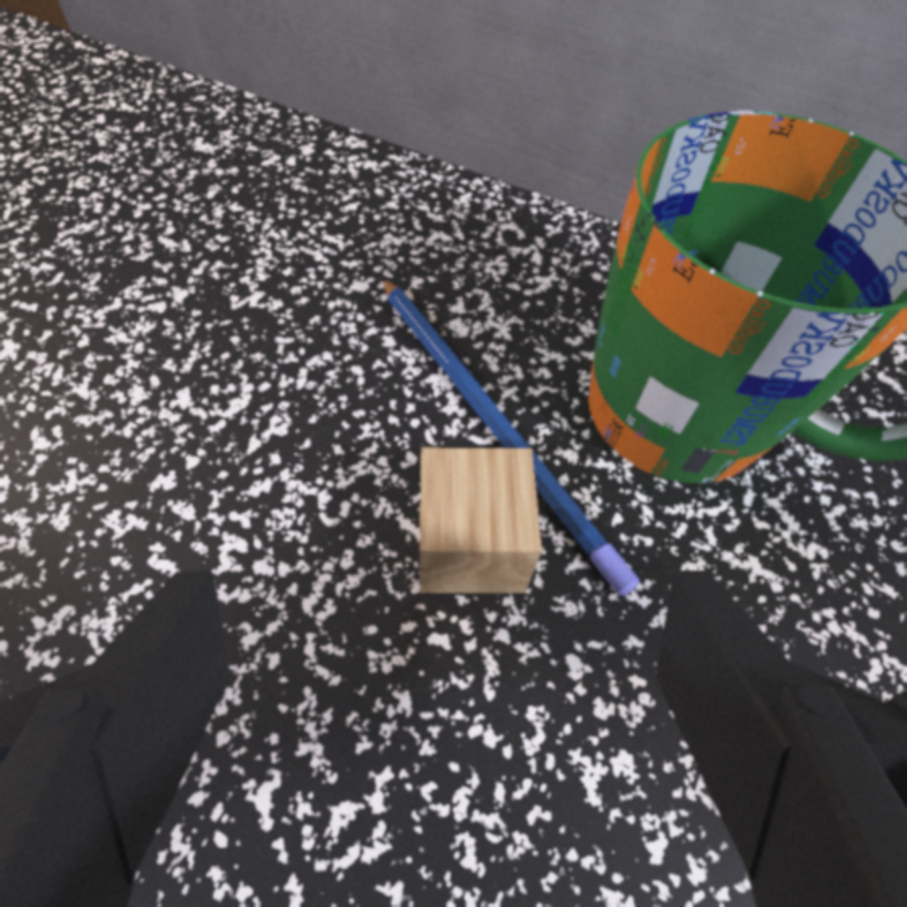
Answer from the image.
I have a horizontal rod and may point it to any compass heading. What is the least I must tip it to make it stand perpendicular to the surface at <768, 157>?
approx. 2 deg
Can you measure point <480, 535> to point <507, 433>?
approx. 0.053 meters
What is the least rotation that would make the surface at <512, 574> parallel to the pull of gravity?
approx. 0 deg
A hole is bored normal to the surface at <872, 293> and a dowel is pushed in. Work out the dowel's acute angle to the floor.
approx. 4 deg
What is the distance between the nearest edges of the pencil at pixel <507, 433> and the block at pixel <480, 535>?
approx. 0.006 meters
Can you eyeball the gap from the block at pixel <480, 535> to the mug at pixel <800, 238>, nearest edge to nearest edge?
approx. 0.034 meters
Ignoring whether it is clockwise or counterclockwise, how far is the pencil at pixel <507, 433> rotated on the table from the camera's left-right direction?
approx. 58 deg
